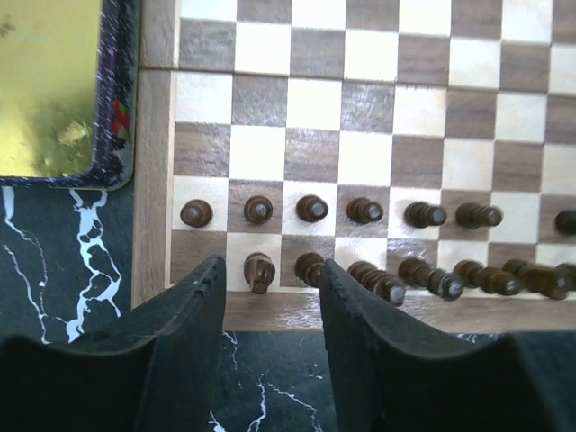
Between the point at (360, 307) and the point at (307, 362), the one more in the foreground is the point at (360, 307).
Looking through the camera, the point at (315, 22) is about 217 mm away.
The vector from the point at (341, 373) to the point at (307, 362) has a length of 153 mm.
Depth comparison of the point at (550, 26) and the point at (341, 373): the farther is the point at (550, 26).
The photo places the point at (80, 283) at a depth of 234 mm.
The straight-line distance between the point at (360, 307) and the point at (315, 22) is 179 mm.
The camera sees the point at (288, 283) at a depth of 220 mm.
